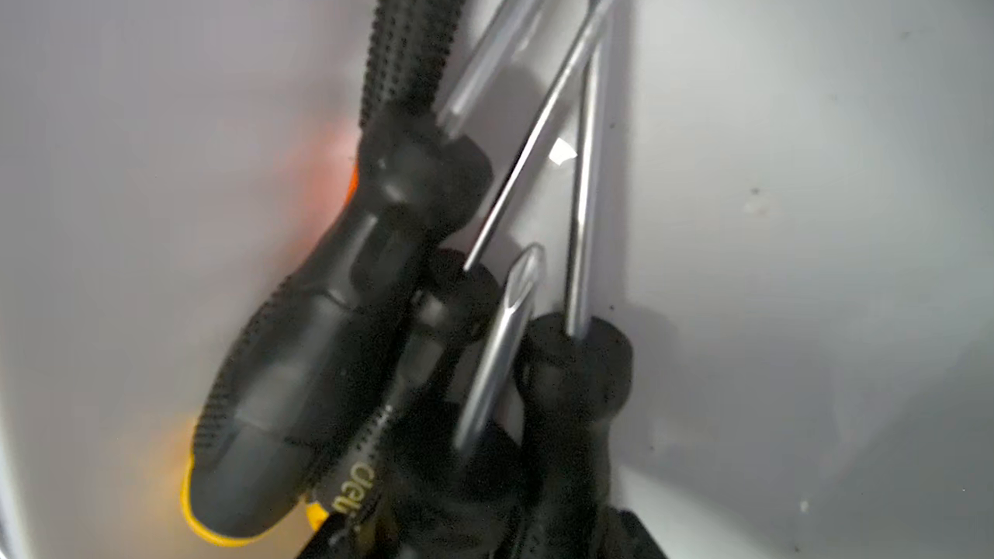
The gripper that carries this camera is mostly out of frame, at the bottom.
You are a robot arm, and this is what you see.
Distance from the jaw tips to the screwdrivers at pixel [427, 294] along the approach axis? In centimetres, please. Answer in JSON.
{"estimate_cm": 1.5}
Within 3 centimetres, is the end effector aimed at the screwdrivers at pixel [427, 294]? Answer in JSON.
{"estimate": false}
